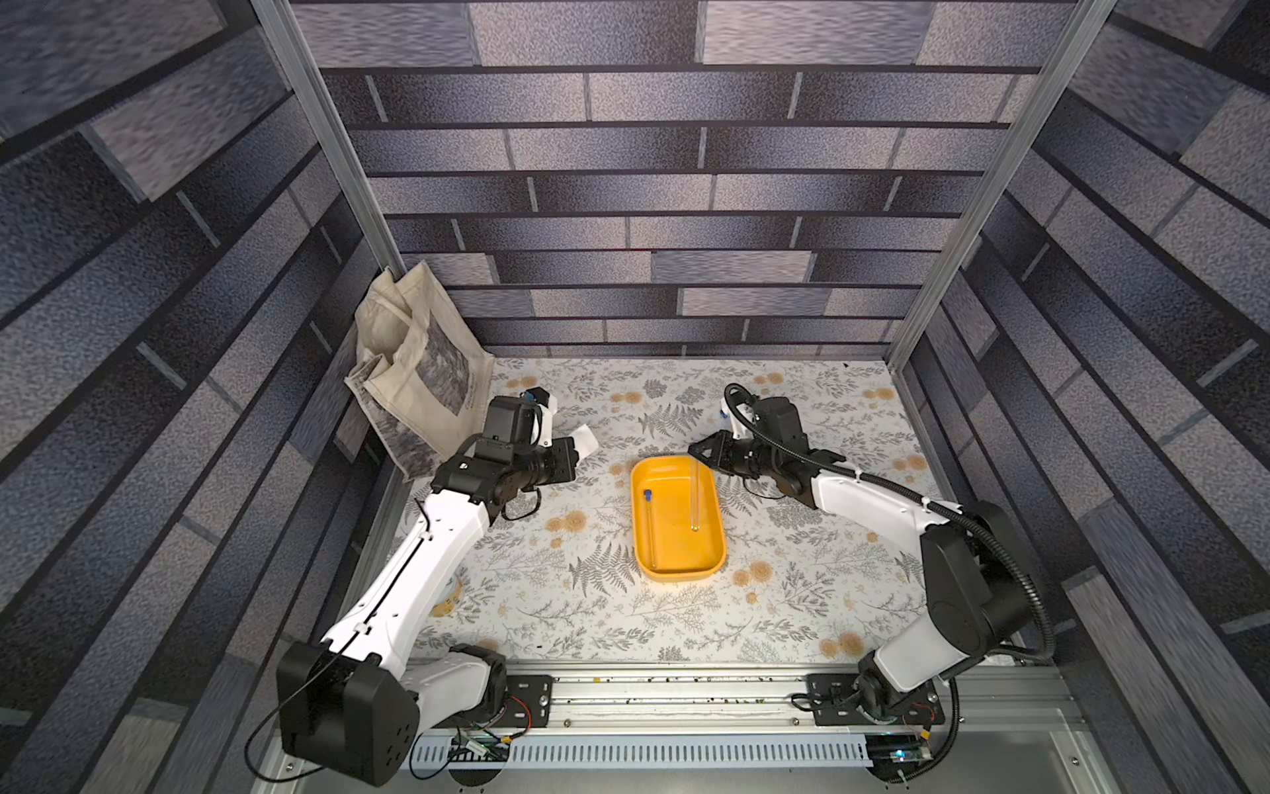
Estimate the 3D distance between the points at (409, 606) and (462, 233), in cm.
80.3
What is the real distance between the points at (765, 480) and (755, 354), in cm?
39.4
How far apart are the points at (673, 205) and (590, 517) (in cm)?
65.1
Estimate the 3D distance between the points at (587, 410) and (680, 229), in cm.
45.3
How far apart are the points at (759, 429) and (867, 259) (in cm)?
58.1
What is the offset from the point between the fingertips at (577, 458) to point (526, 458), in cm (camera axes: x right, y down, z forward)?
-4.9, -1.7, -15.4
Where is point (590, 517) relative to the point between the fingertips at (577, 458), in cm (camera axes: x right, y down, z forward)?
0.5, 13.5, 15.0
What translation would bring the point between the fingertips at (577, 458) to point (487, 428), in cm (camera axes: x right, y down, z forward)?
-8.7, -6.1, -20.7
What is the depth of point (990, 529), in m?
0.477
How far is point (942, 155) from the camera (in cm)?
89.1
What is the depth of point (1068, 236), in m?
0.759
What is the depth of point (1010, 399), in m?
0.882
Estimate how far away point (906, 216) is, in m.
0.983
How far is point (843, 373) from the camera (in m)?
1.214
